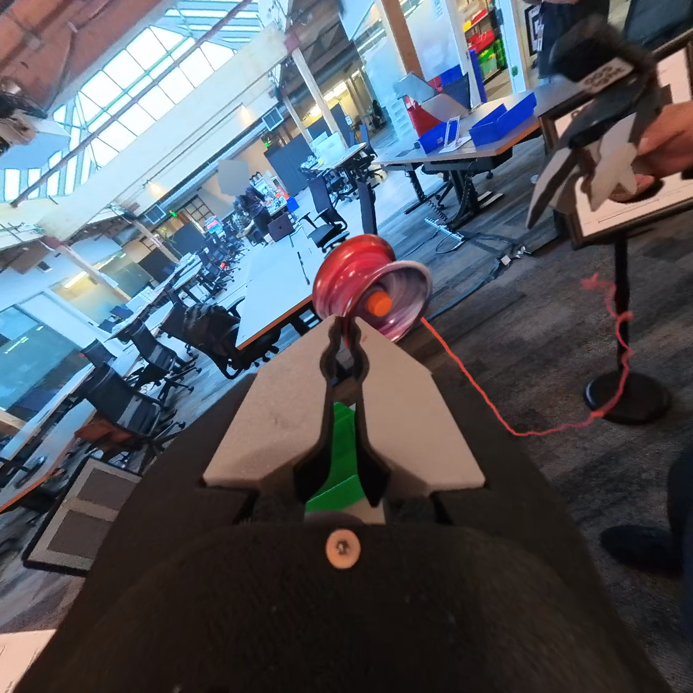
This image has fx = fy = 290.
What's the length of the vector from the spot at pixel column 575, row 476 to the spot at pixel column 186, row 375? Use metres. 4.48
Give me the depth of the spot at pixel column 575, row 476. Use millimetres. 1076
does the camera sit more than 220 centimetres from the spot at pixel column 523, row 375 No
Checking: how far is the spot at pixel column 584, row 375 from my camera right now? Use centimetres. 130
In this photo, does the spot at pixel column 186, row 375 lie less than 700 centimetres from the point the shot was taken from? Yes
